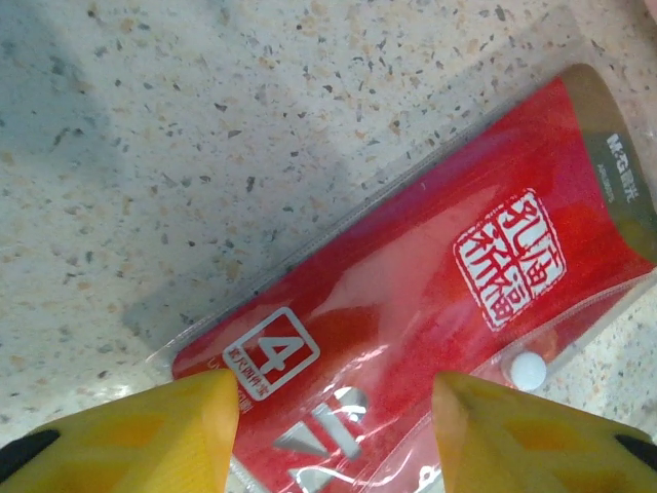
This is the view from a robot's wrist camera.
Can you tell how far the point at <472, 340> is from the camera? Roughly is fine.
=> 13 cm.
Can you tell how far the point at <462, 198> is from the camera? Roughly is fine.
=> 12 cm.
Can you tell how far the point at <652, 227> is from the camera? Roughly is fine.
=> 14 cm.
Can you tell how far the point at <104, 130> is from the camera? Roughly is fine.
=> 10 cm.
